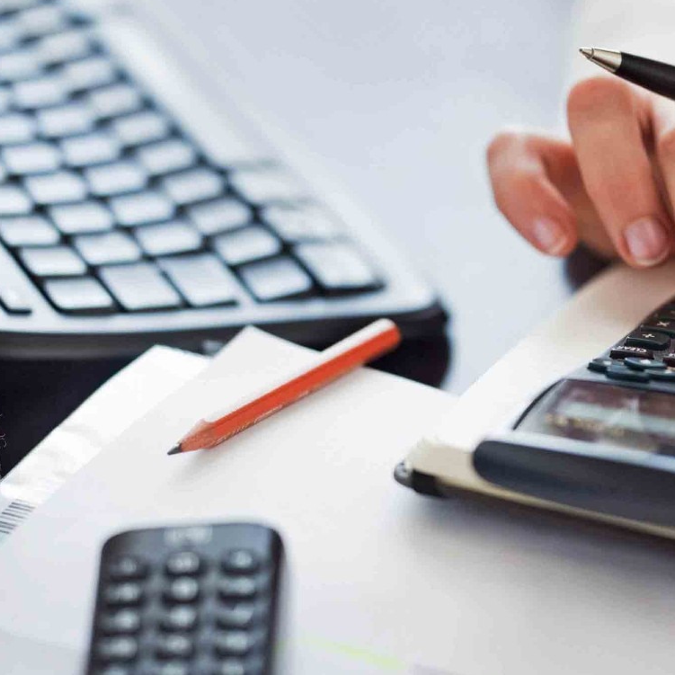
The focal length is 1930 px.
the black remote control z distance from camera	16.3 inches
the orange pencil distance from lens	19.6 inches
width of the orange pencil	0.2 inches
